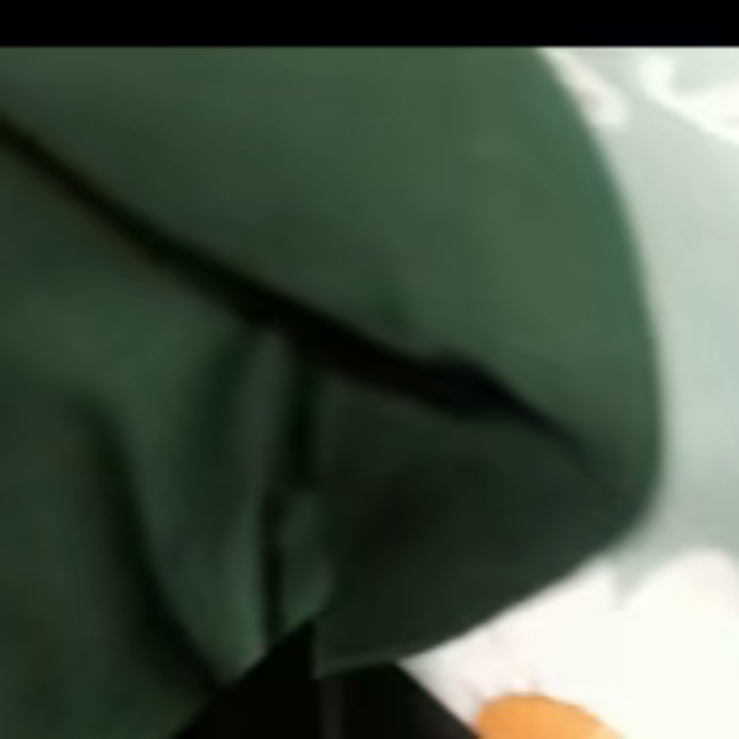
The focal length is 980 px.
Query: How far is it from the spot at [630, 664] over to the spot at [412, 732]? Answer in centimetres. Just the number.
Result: 4.2
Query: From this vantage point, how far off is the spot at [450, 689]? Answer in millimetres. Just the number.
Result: 182
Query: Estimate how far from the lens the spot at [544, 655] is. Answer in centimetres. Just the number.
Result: 16.7
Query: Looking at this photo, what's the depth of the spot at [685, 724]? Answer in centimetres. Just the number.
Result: 15.4
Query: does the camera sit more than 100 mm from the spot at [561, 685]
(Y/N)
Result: Y
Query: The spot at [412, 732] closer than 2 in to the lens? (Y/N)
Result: N
